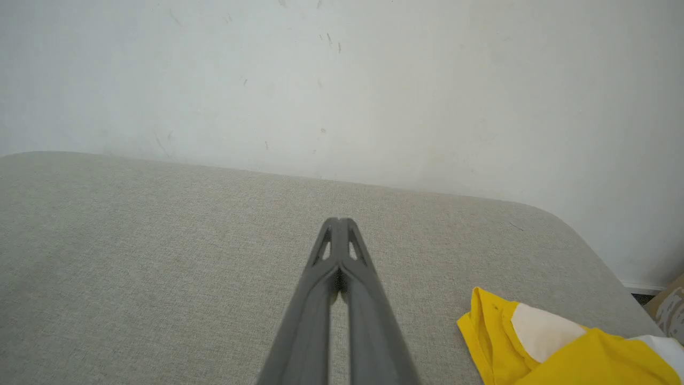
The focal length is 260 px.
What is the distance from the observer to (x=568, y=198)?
0.57 meters

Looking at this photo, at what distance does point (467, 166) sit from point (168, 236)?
54.7cm

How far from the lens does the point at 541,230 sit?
39.5 cm

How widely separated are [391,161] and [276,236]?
33.9cm

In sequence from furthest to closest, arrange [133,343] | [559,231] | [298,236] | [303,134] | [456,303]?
[303,134] > [559,231] > [298,236] > [456,303] > [133,343]

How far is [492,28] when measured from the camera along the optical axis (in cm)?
42.2

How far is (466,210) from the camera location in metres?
0.42

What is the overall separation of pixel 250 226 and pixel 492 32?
488 mm

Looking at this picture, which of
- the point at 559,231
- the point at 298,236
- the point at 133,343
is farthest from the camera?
the point at 559,231

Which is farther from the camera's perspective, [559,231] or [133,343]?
[559,231]

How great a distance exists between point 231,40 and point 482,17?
435mm

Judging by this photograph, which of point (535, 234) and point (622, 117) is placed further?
point (622, 117)

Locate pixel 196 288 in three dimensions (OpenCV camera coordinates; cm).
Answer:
(-13.7, 9.1, 25.1)

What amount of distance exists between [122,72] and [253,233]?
511mm

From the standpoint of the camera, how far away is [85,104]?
0.59 m

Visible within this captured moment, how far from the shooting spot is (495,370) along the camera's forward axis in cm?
20.4

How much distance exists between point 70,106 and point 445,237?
2.829ft

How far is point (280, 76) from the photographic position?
503 mm

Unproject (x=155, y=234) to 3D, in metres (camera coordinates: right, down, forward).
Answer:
(-0.215, 0.048, 0.304)

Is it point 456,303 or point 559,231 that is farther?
point 559,231

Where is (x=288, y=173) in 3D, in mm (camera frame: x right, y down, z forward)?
(-122, -46, 620)

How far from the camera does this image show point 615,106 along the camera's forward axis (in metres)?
0.46

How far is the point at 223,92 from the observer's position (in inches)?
21.02
